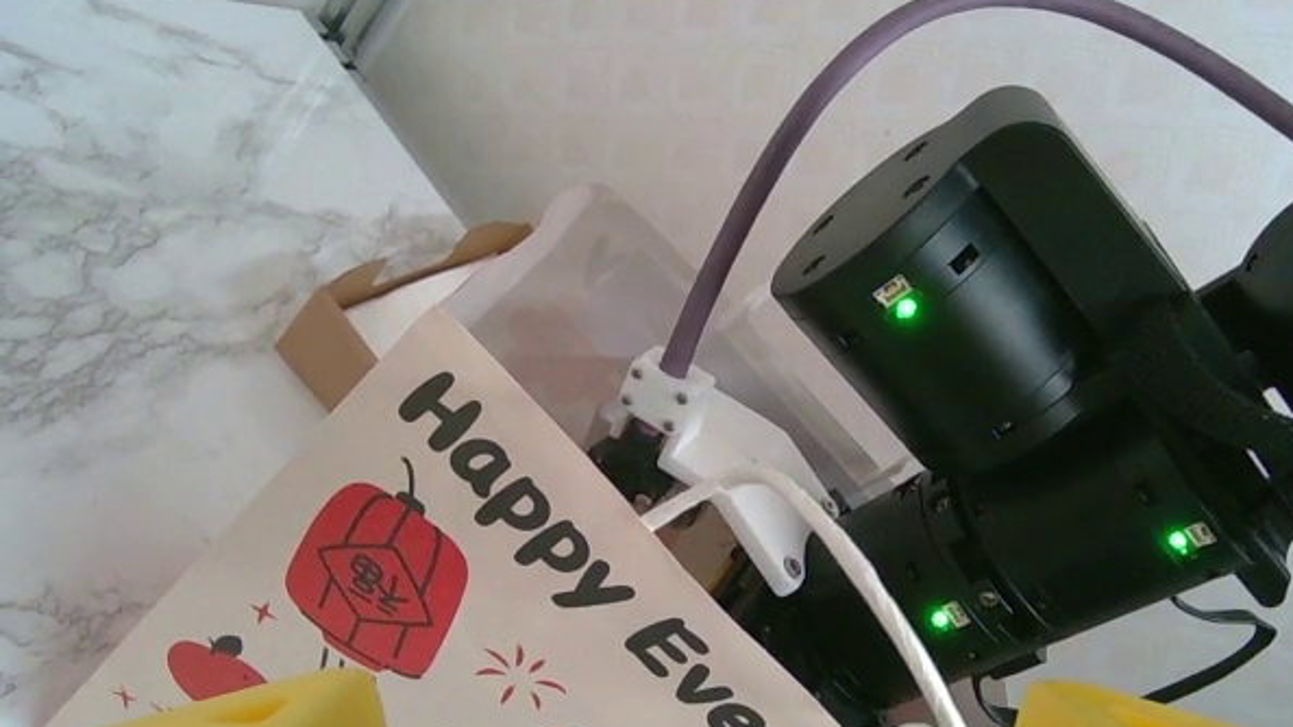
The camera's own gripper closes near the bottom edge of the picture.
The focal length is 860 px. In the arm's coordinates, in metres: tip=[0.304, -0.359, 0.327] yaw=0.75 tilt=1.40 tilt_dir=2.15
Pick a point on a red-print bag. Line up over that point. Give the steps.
Red-print bag: at (375, 575)
Going straight down, the gripper lands: below the image
Gap right in the image ~ -0.006 m
Gap up in the image ~ 0.083 m
Image right, in the arm's axes = (cos(yaw), sin(yaw)) = (cos(0.75), sin(0.75)) = (0.732, 0.682)
Image up, in the arm's axes = (-sin(yaw), cos(yaw)) = (-0.682, 0.732)
Move = gap right * image right + gap up * image up = -0.006 * (0.732, 0.682) + 0.083 * (-0.682, 0.732) = (-0.061, 0.057) m
Goal = tip + move = (0.304, -0.359) + (-0.061, 0.057) = (0.243, -0.302) m
Length of the move = sqrt((-0.061)**2 + 0.057**2) = 0.083 m
Already lined up (within 0.02 m)? 0.083 >= 0.02, so no
